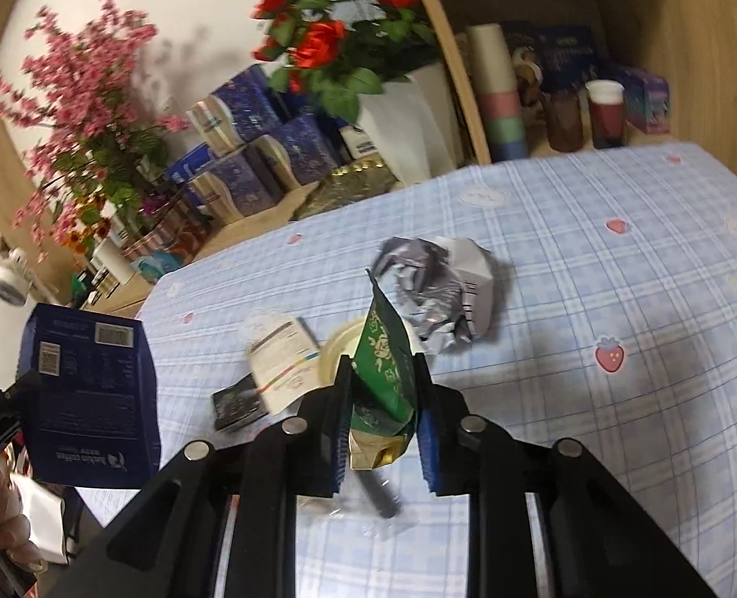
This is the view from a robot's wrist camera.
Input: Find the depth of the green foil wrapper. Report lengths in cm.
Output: 9.9 centimetres
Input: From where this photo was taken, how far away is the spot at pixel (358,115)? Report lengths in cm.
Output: 34.5 centimetres
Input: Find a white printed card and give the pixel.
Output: (282,364)
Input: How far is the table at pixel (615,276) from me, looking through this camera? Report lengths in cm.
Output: 22.3 centimetres
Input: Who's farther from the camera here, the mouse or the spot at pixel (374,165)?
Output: not in frame
